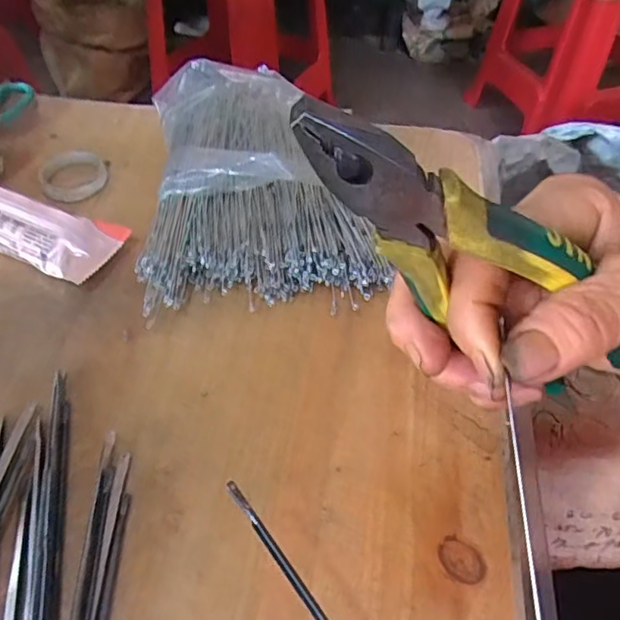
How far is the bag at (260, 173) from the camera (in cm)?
39.7
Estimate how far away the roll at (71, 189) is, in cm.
42.0
